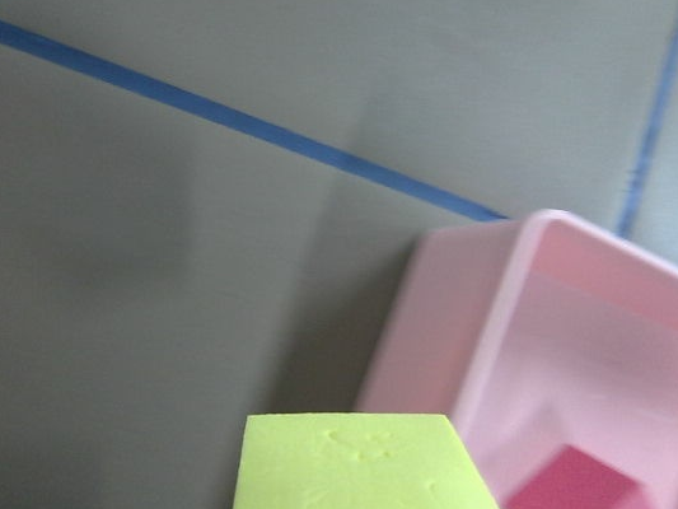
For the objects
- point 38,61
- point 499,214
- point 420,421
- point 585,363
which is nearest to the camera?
point 420,421

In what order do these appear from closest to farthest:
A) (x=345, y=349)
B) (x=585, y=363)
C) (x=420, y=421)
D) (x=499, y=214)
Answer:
(x=420, y=421) → (x=345, y=349) → (x=499, y=214) → (x=585, y=363)

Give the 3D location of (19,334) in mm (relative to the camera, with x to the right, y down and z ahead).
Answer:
(-148, 37, 269)

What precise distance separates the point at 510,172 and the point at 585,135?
6.1 centimetres

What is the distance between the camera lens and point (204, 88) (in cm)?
29.1

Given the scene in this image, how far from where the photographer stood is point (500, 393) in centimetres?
36.2

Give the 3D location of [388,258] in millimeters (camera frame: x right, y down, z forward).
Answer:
(28, 2, 331)

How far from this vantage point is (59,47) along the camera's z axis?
0.267m

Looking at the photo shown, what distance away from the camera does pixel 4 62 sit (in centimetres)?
26.0

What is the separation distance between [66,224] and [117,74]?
7.5cm

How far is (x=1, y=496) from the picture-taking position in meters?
0.271

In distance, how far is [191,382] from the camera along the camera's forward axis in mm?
297

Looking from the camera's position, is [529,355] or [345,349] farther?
[529,355]

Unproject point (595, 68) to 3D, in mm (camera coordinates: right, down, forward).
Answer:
(161, -117, 375)

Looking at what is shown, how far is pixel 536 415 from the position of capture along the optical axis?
0.370m

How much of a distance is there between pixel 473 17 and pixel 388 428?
26.8 centimetres

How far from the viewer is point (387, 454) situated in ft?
0.466

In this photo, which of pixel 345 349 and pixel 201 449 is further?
pixel 345 349

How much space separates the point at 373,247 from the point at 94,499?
19.0cm

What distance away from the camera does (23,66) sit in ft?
0.862

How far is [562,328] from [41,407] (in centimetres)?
29.9

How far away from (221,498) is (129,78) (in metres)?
0.216
